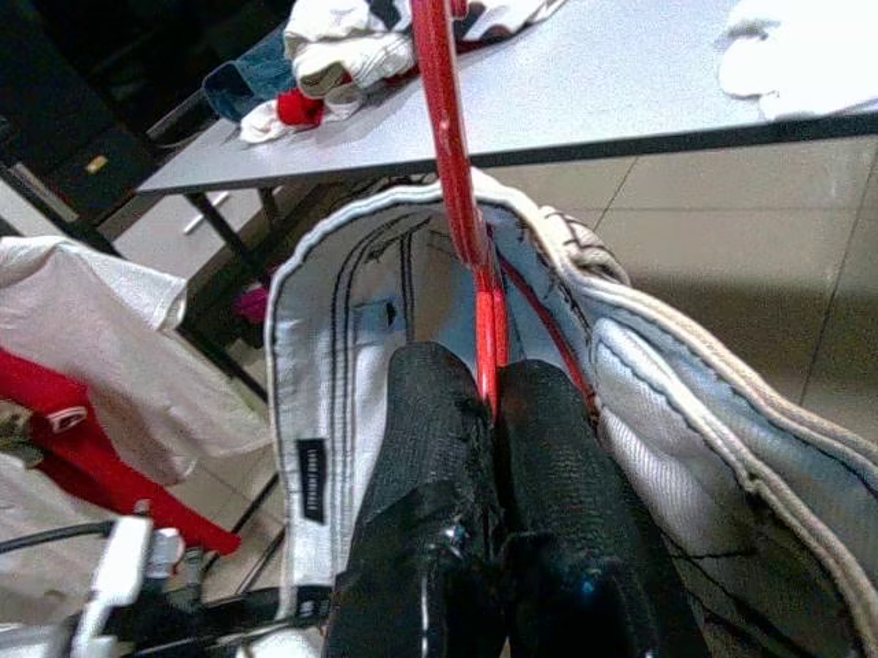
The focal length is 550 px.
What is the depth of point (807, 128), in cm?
33.6
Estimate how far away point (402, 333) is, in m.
0.14
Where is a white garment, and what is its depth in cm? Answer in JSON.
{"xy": [96, 315], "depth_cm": 78.9}
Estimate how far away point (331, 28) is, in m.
0.70
